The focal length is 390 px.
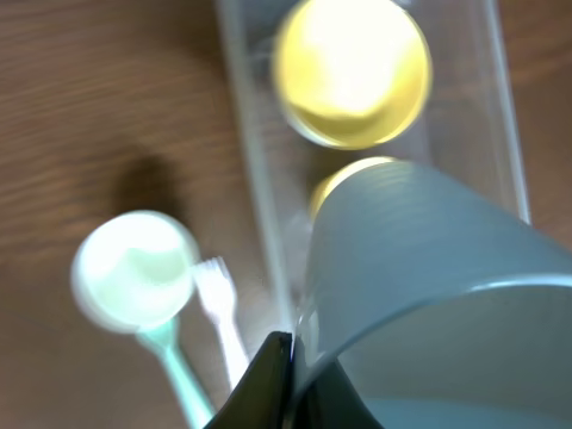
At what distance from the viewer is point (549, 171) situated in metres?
0.385

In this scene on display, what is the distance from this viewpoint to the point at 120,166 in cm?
33.4

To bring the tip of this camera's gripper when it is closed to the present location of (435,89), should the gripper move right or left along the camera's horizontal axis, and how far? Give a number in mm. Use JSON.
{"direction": "right", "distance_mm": 143}

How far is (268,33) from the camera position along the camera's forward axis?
34.5 cm

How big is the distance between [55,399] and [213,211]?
8.34 inches

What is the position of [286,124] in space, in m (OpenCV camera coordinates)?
(0.001, -0.081, 0.350)

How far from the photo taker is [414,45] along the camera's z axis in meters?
0.300

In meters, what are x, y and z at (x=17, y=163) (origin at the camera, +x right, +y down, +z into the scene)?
(-0.225, -0.042, 0.323)

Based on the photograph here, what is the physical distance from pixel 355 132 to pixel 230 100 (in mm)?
114

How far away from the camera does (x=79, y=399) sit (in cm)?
33.5

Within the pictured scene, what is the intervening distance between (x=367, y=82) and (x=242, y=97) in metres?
0.109

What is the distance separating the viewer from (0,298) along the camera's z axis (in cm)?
32.5

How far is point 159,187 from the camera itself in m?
0.338

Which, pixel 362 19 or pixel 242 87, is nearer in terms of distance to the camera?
pixel 362 19

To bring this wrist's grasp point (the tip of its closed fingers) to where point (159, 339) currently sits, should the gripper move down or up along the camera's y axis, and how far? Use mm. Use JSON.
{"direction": "down", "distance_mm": 75}

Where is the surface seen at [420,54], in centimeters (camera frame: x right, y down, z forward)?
(10.5, -12.5, 30.0)

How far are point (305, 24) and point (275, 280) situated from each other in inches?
8.45

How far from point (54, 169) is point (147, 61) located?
12.1cm

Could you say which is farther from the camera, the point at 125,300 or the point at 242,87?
the point at 242,87

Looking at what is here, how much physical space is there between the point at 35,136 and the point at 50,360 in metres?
0.191

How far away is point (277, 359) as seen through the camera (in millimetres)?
78

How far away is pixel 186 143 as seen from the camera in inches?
13.38

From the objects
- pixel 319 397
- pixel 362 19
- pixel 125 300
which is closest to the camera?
pixel 319 397

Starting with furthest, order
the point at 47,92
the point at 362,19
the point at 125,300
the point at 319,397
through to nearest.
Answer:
the point at 47,92, the point at 362,19, the point at 125,300, the point at 319,397

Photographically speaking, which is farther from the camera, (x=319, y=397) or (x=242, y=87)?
(x=242, y=87)

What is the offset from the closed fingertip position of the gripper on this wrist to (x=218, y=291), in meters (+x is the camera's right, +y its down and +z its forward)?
(-0.060, 0.035, 0.251)

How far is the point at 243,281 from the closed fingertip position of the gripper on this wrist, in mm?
259
